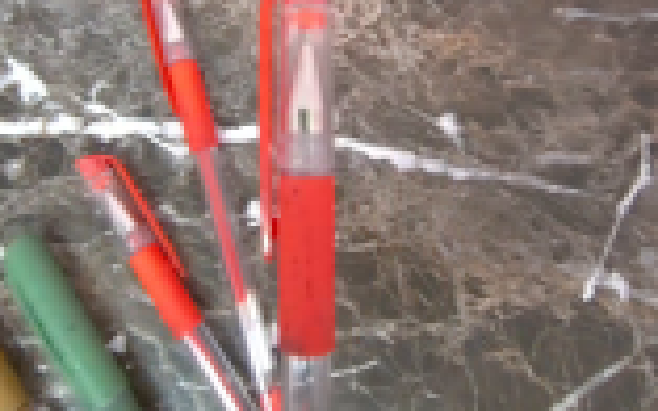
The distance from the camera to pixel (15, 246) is 6.7 inches.
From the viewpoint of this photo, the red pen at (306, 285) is 3.6 inches away.
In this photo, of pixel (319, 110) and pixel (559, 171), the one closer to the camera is pixel (319, 110).
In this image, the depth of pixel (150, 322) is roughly 7.2 inches.
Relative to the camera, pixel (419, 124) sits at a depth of 7.1 inches.
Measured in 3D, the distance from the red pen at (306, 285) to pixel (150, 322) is 4.4 inches.
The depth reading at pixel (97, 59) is 7.2 inches.
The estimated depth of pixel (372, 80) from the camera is 7.1 inches.
